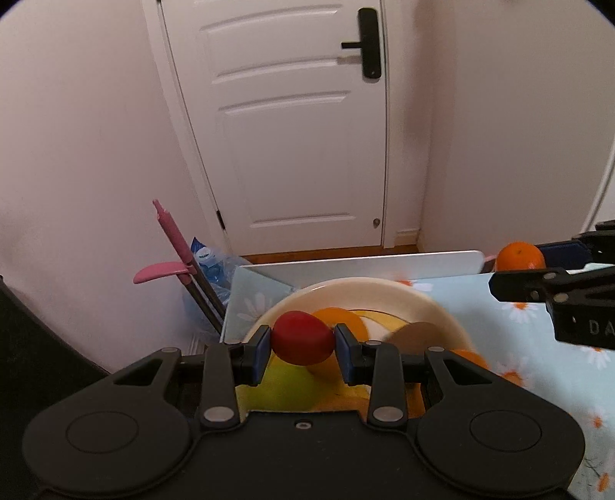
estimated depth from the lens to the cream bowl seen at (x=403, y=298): 0.261 m
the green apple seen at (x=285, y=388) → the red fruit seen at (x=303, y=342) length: 0.069 m
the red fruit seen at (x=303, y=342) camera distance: 0.142 m
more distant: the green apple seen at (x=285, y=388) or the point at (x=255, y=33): the point at (x=255, y=33)
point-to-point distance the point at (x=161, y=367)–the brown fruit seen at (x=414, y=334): 0.196 m
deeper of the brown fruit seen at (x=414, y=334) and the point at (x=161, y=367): the brown fruit seen at (x=414, y=334)
